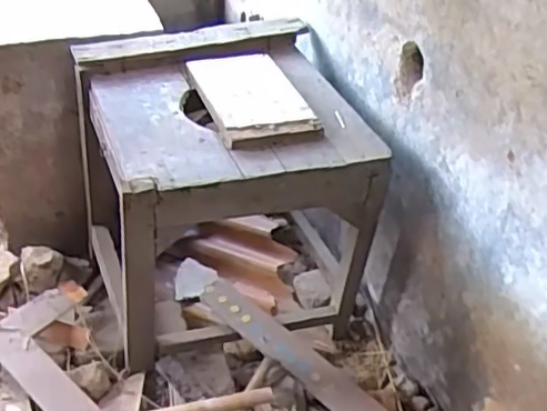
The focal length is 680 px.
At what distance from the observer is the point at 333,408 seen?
112.0cm

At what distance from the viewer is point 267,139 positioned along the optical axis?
1.046 metres

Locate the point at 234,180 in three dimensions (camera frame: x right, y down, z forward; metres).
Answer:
(-0.056, -0.036, 0.973)

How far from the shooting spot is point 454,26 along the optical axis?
0.956 meters

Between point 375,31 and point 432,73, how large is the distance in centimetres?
16.2

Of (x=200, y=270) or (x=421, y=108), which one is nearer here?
(x=421, y=108)

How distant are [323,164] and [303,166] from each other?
0.031m

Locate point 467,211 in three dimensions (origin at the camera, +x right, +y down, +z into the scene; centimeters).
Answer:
(28.0, 0.8, 100.6)

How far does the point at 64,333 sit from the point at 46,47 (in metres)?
0.508

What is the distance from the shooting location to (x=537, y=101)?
84.3 centimetres

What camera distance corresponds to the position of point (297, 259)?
1.476 m

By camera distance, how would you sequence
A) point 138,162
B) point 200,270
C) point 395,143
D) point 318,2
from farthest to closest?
point 200,270 > point 318,2 > point 395,143 > point 138,162

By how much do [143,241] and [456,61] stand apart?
0.522 metres

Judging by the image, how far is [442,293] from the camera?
1.112 meters

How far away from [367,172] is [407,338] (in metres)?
0.375

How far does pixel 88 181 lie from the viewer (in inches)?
51.02

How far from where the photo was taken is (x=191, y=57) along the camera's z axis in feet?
3.937

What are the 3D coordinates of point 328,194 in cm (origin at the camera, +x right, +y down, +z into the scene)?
(8.3, -1.6, 103.3)

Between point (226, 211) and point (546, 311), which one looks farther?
point (226, 211)

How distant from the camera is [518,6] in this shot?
32.79 inches

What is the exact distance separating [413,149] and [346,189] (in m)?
0.146

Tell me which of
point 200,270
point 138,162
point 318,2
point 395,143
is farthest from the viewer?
point 200,270
